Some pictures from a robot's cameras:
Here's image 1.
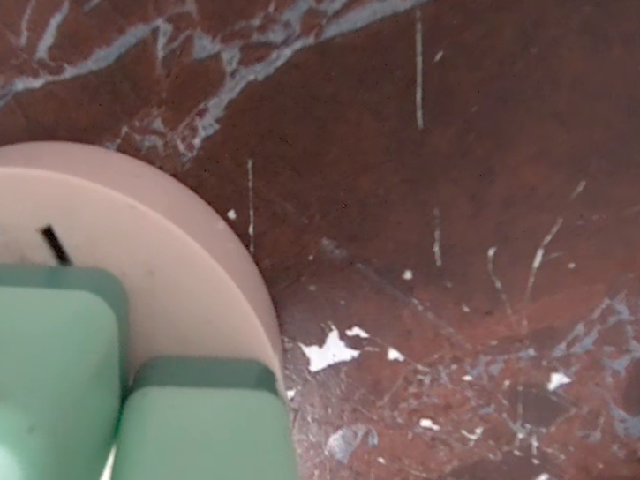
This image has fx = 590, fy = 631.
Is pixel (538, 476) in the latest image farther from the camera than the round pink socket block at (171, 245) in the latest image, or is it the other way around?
pixel (538, 476) in the latest image

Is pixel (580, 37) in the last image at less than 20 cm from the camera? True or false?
true

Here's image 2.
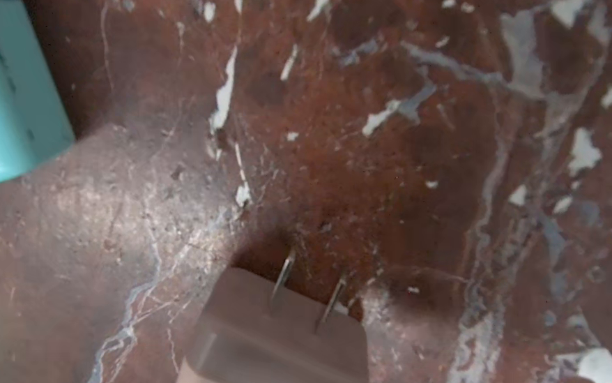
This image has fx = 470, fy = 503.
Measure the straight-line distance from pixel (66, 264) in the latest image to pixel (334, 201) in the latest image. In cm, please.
7.7 cm

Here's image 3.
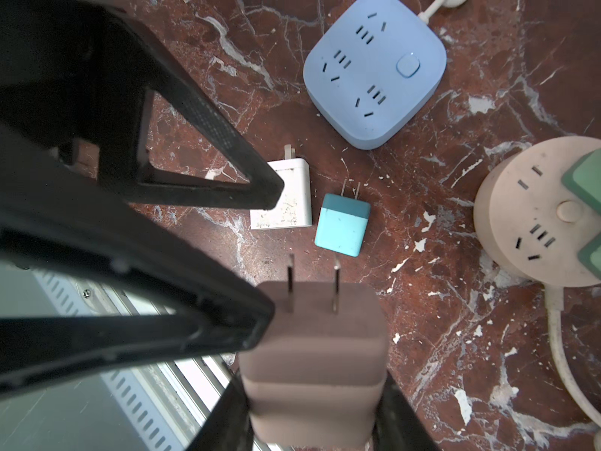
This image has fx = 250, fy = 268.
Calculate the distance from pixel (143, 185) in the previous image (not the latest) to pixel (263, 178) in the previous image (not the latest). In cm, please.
3.1 cm

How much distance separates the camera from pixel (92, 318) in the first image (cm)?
8.0 cm

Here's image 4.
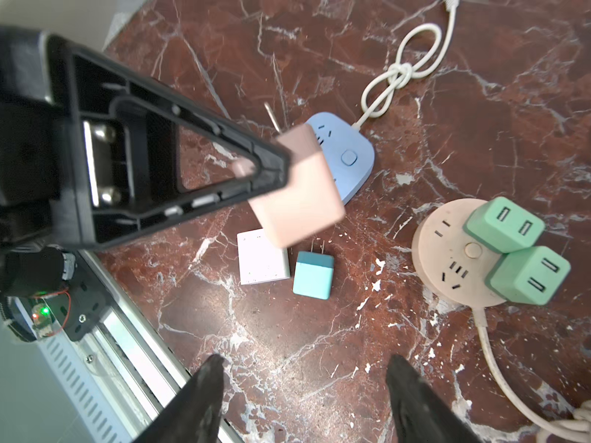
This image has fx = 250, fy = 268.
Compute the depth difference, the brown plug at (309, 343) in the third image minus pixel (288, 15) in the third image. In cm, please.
-19.8 cm

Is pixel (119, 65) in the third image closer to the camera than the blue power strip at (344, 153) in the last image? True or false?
true

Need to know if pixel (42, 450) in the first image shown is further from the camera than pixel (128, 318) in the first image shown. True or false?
false

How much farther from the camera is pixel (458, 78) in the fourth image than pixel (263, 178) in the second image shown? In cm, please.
19.2 cm

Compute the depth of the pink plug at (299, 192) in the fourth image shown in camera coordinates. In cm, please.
11.6 cm

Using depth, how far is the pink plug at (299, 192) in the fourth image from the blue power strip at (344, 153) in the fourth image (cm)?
19.0 cm

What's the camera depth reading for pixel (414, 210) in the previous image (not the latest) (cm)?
22.7 cm

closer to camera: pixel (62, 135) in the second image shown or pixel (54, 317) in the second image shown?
pixel (62, 135) in the second image shown

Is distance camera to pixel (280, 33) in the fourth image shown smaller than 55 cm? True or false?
true

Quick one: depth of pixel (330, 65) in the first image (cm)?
12.4 cm

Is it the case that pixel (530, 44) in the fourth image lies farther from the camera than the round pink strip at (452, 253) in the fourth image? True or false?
true

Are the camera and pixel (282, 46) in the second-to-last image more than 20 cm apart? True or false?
true

